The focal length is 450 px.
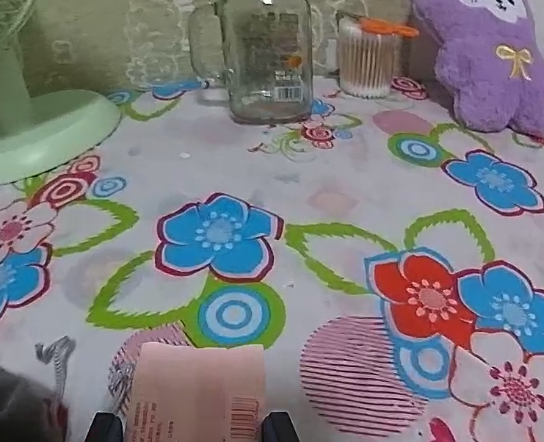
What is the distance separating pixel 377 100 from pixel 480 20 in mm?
140

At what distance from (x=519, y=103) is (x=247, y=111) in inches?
10.22

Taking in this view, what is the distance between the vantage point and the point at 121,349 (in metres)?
0.195

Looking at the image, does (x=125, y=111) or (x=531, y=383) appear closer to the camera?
(x=531, y=383)

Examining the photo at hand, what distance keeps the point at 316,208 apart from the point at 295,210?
0.54 inches

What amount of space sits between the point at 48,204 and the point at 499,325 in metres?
0.301

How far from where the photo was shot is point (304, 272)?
0.237 m

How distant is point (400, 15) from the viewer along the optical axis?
18.70 inches

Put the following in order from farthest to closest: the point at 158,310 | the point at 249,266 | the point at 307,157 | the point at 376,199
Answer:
the point at 307,157, the point at 376,199, the point at 249,266, the point at 158,310

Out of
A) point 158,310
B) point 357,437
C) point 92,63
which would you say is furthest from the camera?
point 92,63

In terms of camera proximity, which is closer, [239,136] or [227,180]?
[227,180]

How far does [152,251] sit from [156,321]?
54 mm

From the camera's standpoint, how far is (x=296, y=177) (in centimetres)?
31.5

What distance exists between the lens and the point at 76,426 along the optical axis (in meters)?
0.161

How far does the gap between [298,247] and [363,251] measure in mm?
37

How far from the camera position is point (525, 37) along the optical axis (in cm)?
37.4

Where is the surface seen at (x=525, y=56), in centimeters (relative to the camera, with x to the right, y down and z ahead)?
(25.0, -17.0, 37.2)

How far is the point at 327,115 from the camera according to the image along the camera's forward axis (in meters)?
0.406

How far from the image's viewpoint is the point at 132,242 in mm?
259

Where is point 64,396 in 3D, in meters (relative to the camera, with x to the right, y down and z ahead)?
(-0.091, 0.076, 0.172)

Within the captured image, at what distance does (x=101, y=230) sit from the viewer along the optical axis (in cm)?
27.1

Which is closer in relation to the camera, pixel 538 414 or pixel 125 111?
pixel 538 414

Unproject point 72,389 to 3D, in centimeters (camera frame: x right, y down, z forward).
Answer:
(-8.8, 7.3, 17.6)
